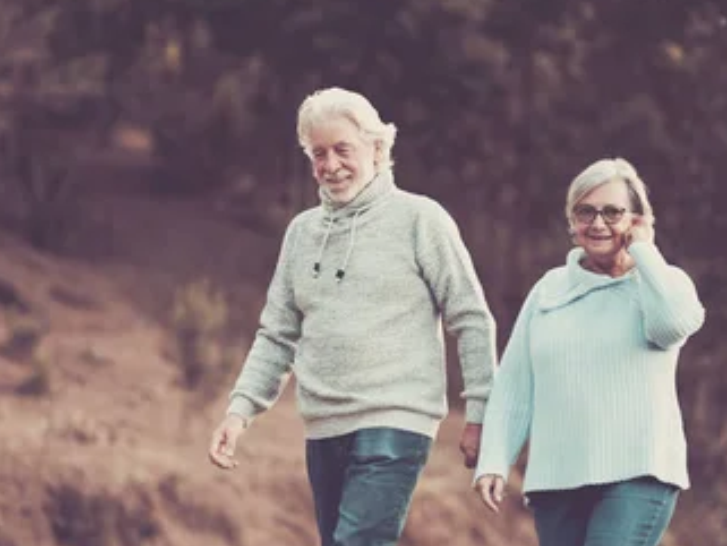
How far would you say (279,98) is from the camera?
76.7 feet

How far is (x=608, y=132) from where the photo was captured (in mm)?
21982

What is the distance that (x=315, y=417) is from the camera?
267 inches

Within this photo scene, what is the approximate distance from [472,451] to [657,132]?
1537 cm

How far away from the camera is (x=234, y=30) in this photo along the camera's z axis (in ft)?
73.0

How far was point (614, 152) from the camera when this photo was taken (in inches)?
867

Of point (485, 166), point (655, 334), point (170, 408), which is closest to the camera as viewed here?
point (655, 334)

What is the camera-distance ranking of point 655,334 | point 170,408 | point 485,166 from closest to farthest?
1. point 655,334
2. point 170,408
3. point 485,166

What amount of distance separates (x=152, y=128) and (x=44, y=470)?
10.9 meters

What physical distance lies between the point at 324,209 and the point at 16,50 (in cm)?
1325

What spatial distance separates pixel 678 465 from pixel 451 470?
13.3 m

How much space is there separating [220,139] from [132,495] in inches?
428

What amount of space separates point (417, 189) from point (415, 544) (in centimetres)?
631

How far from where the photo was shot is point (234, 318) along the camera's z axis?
2272 centimetres

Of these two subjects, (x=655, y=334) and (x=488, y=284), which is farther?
(x=488, y=284)

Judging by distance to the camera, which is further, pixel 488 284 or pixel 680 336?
pixel 488 284

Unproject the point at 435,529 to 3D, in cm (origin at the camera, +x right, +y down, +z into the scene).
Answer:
(66, 233, 1824)

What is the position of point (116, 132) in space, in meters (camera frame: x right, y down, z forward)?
(-3.63, -2.06, 29.49)

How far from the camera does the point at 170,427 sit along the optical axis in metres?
18.3

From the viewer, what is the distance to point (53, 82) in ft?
72.2

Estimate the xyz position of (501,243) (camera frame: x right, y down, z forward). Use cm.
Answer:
(166, -35, 2416)

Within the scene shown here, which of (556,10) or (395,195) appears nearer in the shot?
(395,195)

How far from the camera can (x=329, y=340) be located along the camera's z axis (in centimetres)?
680
